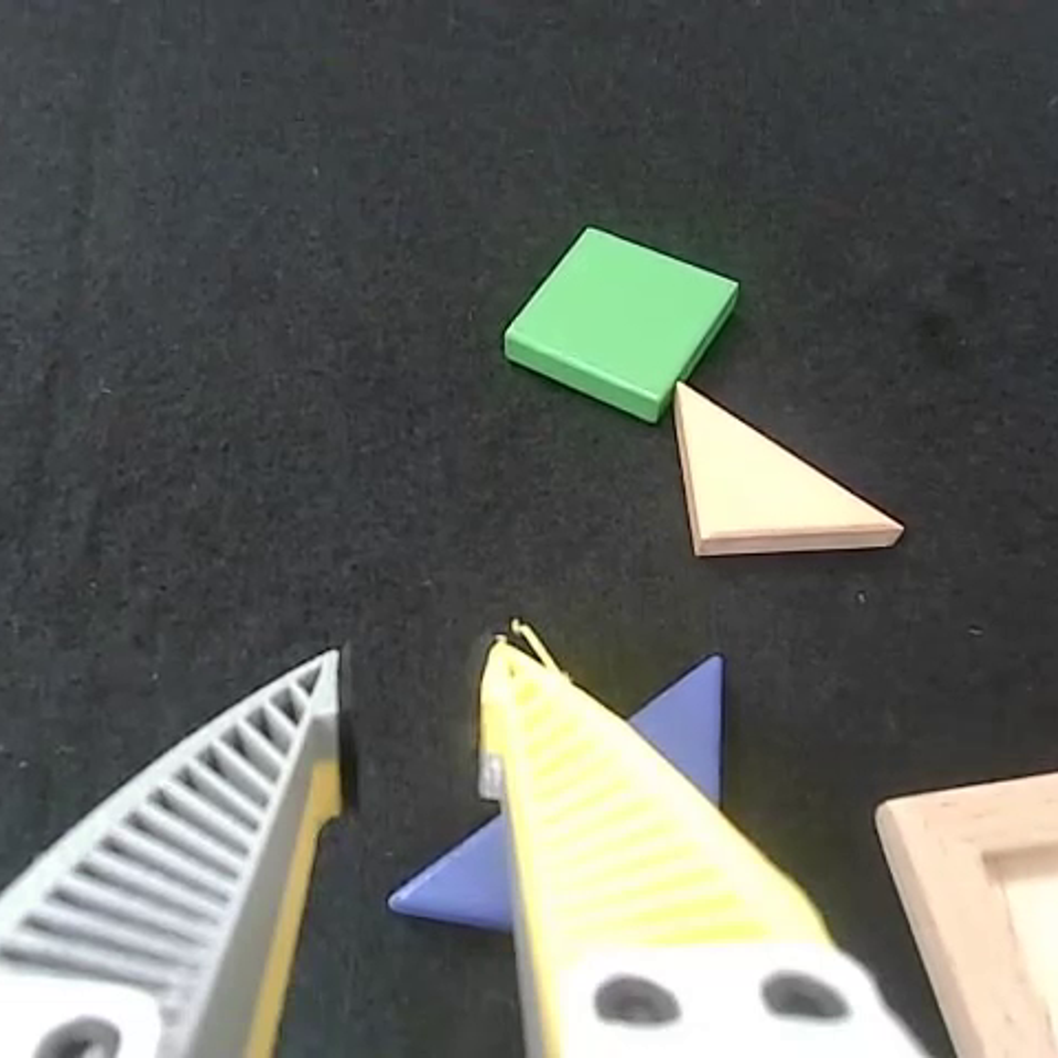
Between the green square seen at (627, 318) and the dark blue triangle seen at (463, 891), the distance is 115mm.
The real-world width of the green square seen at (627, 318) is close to 35mm.
